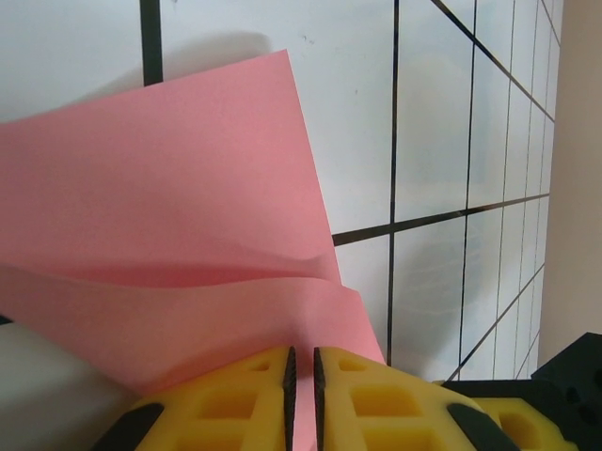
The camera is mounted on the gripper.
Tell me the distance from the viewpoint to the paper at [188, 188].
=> 2.9 in
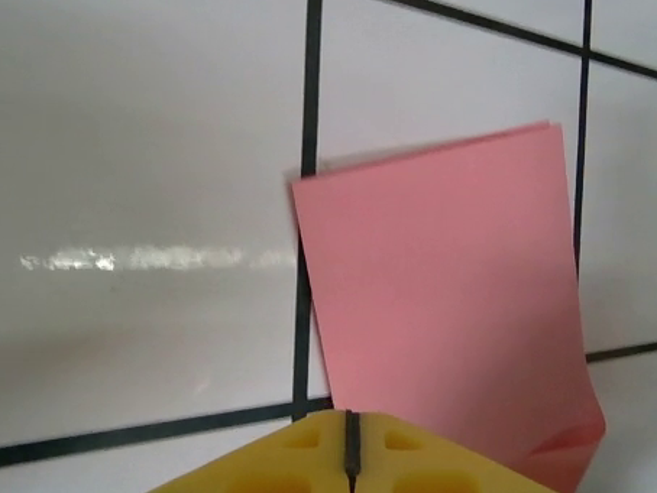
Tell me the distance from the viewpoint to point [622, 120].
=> 7.5 in
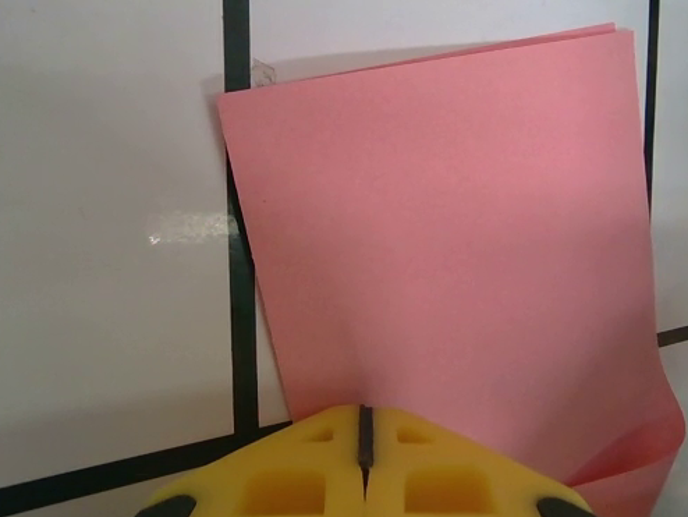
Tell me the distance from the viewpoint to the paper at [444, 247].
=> 4.0 in
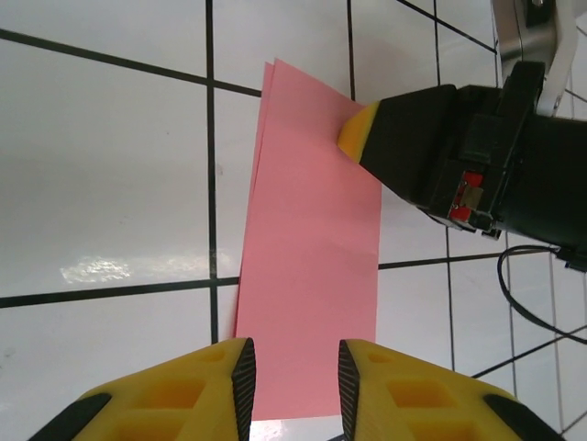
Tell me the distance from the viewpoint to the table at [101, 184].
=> 6.0 in
